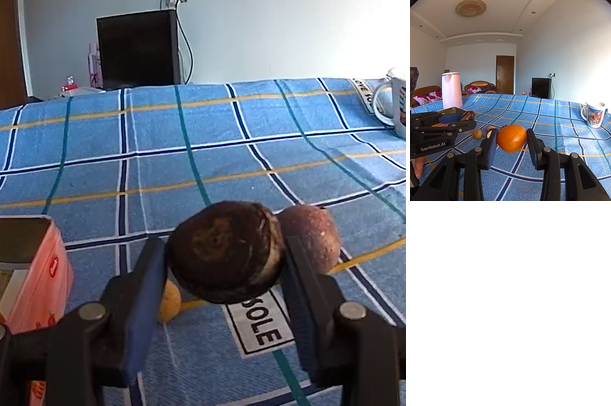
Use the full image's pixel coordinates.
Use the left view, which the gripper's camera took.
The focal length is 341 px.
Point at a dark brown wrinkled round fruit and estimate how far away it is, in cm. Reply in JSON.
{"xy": [227, 252], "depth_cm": 10.5}
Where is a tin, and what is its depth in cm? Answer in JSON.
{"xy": [44, 267], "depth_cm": 17.0}
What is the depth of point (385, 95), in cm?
50.3
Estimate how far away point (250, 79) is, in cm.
156.4
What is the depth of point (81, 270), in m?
0.22
